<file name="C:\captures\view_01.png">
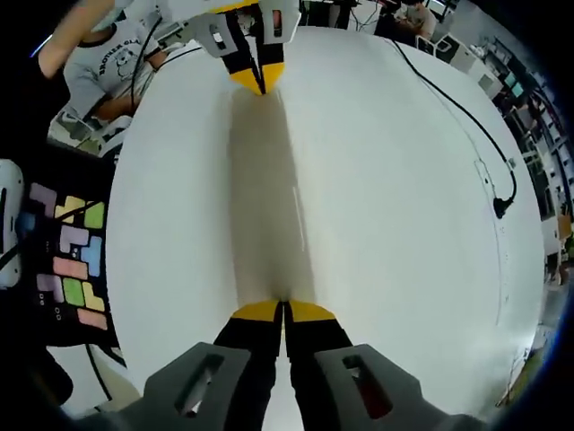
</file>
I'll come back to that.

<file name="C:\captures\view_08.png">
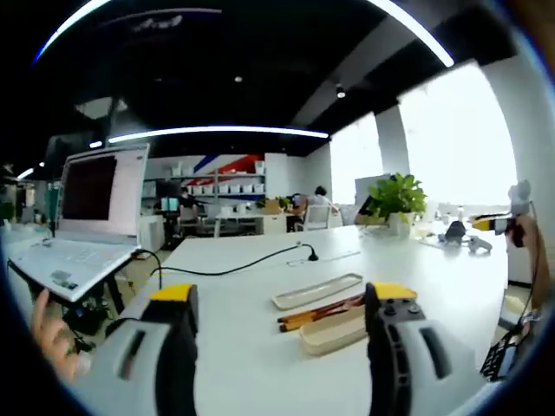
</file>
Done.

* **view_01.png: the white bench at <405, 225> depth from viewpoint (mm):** 160
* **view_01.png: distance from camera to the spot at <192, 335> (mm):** 135
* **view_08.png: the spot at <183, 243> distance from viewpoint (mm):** 878
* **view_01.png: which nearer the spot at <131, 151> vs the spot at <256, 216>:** spot at <256, 216>
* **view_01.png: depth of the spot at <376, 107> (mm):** 203
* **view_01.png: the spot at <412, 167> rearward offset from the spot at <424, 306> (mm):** 41
